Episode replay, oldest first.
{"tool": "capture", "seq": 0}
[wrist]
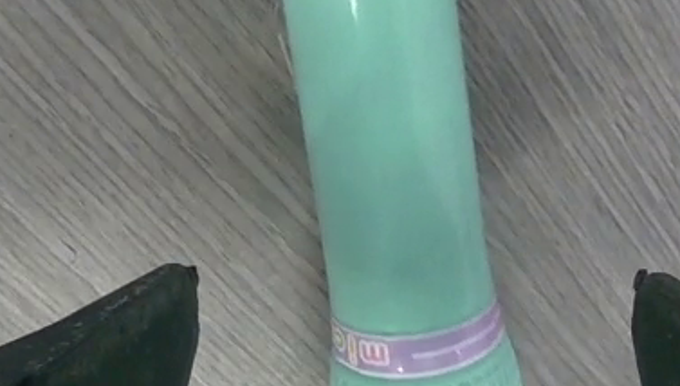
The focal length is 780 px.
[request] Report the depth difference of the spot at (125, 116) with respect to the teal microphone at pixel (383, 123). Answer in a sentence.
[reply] The depth offset of the spot at (125, 116) relative to the teal microphone at pixel (383, 123) is 2.7 cm.
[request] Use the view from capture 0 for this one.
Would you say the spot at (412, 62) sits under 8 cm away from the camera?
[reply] No.
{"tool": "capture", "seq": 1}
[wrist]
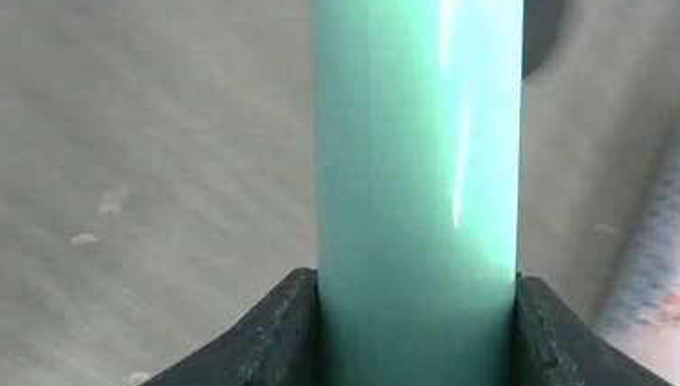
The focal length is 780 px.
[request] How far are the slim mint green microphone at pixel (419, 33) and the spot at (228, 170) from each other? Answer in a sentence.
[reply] The real-world distance between the slim mint green microphone at pixel (419, 33) and the spot at (228, 170) is approximately 22.6 cm.
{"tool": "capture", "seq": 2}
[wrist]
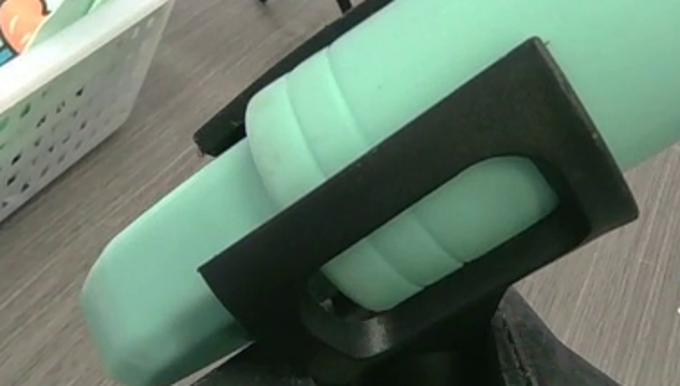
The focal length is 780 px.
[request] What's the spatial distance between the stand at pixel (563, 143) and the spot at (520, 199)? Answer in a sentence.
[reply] The vector from the stand at pixel (563, 143) to the spot at (520, 199) has a length of 0.8 cm.
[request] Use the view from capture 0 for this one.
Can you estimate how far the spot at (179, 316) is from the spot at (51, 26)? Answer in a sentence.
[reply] The straight-line distance between the spot at (51, 26) and the spot at (179, 316) is 6.6 cm.
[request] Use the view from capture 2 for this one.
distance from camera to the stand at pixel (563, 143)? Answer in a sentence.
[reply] Looking through the camera, the stand at pixel (563, 143) is about 7.5 cm away.
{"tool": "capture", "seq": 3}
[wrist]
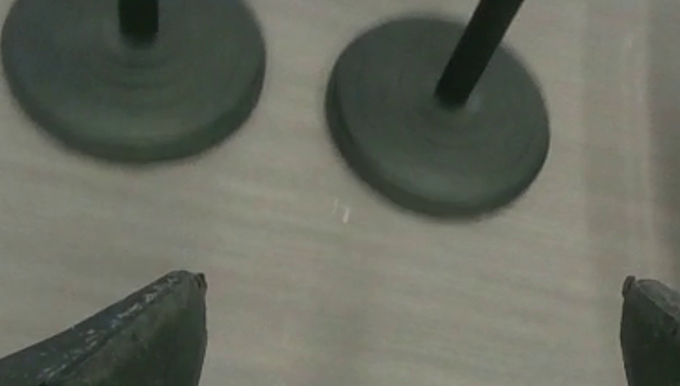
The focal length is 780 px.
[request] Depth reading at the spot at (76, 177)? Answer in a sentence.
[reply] The image puts the spot at (76, 177) at a depth of 33.7 cm.
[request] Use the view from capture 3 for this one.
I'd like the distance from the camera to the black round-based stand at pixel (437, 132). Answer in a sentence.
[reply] The camera is separated from the black round-based stand at pixel (437, 132) by 36.0 cm.
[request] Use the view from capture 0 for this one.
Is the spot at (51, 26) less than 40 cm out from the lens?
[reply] Yes.
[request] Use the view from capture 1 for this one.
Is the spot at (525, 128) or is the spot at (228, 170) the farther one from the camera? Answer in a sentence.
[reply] When the spot at (525, 128) and the spot at (228, 170) are compared by camera distance, the farther is the spot at (525, 128).
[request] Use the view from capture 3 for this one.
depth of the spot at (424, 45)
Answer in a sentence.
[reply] The range from the camera to the spot at (424, 45) is 38.0 cm.
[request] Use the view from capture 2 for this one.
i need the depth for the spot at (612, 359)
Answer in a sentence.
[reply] The spot at (612, 359) is at a depth of 33.9 cm.
